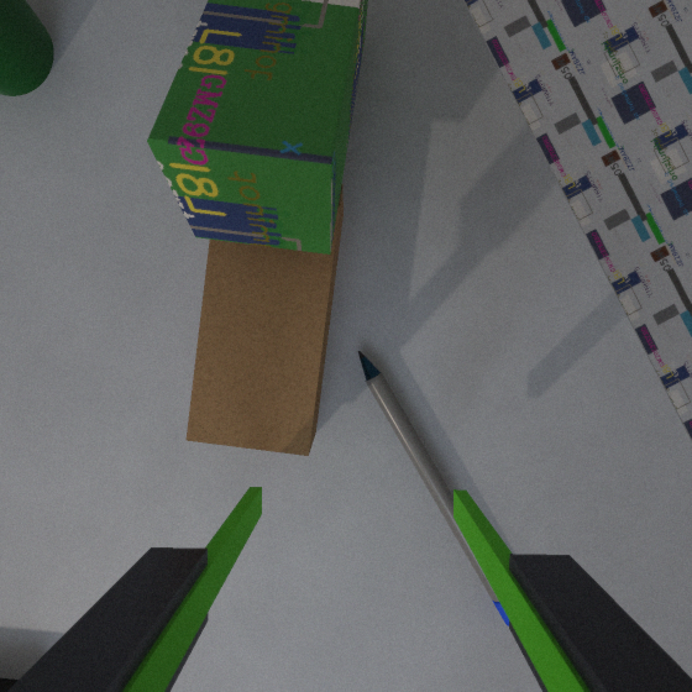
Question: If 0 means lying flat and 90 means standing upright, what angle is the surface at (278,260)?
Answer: 0 degrees.

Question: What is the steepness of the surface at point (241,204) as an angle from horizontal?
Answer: 67 degrees.

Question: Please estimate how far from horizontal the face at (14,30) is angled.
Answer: 85 degrees.

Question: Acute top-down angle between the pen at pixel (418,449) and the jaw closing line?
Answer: 60 degrees.

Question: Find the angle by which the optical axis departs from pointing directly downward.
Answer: 1 degree.

